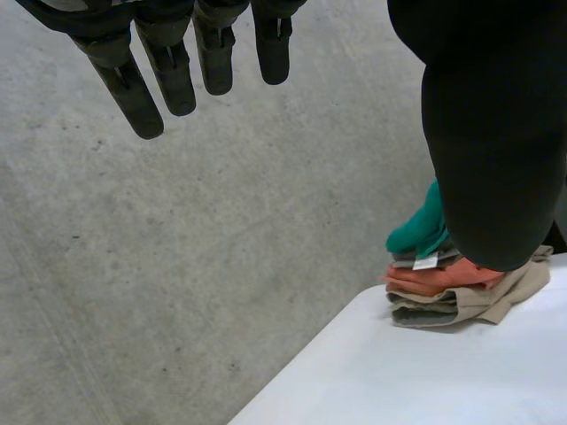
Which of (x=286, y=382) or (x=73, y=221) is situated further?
(x=286, y=382)

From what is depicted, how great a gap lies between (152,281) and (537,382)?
58.4 cm

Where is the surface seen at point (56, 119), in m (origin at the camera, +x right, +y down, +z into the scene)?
(-0.403, -0.169, 0.609)

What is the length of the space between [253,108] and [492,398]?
2.556ft

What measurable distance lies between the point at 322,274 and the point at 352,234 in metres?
0.181

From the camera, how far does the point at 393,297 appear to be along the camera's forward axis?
666mm

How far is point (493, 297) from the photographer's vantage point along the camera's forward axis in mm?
539

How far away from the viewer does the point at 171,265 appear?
0.662m

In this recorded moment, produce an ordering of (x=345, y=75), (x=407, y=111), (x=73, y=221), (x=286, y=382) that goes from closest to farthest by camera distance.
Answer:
1. (x=73, y=221)
2. (x=286, y=382)
3. (x=345, y=75)
4. (x=407, y=111)

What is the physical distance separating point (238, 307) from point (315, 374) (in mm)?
201

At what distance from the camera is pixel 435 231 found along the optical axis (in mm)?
584

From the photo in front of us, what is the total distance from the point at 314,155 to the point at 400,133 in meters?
0.518

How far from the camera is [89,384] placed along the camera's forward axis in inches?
20.95

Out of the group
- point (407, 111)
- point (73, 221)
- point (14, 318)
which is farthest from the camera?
point (407, 111)

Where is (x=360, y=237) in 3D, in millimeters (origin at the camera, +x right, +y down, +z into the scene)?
(223, 66, 1025)

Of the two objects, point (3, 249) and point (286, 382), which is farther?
point (286, 382)

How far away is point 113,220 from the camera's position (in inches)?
24.45

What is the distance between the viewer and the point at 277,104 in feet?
3.179

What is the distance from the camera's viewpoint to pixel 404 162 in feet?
4.273

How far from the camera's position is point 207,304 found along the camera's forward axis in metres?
0.686

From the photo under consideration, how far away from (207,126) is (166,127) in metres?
0.101

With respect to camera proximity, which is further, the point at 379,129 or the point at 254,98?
the point at 379,129

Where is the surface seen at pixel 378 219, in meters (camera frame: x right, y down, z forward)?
(0.300, 0.012, 1.108)
